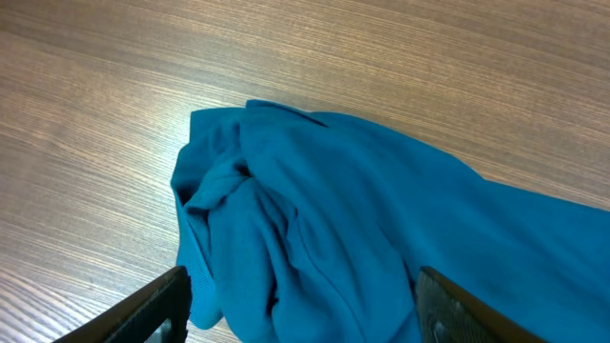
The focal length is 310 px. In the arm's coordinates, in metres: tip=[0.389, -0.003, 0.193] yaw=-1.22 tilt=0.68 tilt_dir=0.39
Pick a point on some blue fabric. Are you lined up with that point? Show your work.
Blue fabric: at (325, 204)
Spot straight below the gripper: (309, 258)
Offset right in the picture ≈ 0.013 m
Offset up in the picture ≈ 0.044 m
Picture right, in the arm's axes = (cos(yaw), sin(yaw)) = (cos(-1.22), sin(-1.22)) = (0.344, -0.939)
Picture up, in the arm's axes = (-sin(yaw), cos(yaw)) = (0.939, 0.344)
Move = offset right × picture right + offset up × picture up = 0.013 × (0.344, -0.939) + 0.044 × (0.939, 0.344) = (0.046, 0.003) m
New position = tip + move = (0.389, -0.003) + (0.046, 0.003) = (0.435, 0.000) m
Distance to move = √(0.046² + 0.003²) = 0.046 m
Lined up (within 0.02 m)? 0.046 ≥ 0.02, so no
